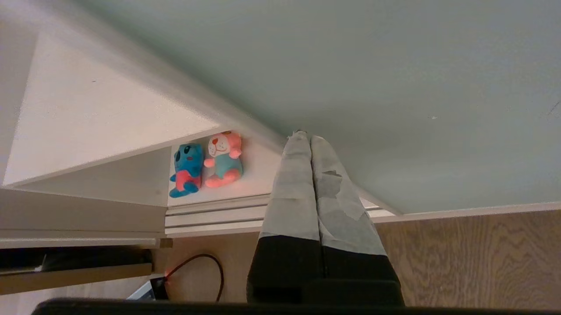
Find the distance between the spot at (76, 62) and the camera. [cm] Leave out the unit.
60.0

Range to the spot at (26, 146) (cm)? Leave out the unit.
60.4

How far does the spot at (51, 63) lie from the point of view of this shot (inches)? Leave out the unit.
25.9

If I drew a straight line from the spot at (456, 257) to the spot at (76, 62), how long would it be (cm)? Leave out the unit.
98.3

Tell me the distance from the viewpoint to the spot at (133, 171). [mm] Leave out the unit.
916

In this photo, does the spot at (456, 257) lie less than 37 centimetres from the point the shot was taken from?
no

